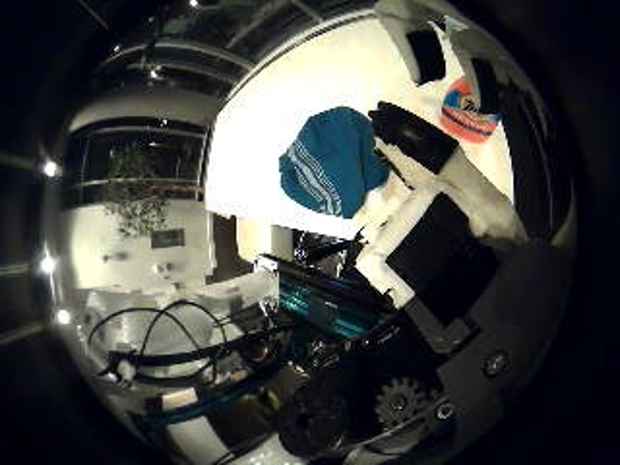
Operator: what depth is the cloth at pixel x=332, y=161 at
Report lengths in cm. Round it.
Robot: In this image, the depth of the cloth at pixel x=332, y=161 is roughly 30 cm.
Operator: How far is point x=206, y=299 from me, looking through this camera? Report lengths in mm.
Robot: Measured from the camera, point x=206, y=299 is 315 mm away.
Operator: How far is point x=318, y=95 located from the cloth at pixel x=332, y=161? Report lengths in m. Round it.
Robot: The distance from point x=318, y=95 to the cloth at pixel x=332, y=161 is 0.30 m.
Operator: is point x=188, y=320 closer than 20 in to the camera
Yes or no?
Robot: yes
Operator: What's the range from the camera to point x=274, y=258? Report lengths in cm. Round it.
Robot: The camera is separated from point x=274, y=258 by 49 cm.
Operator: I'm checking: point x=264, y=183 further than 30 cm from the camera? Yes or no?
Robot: yes
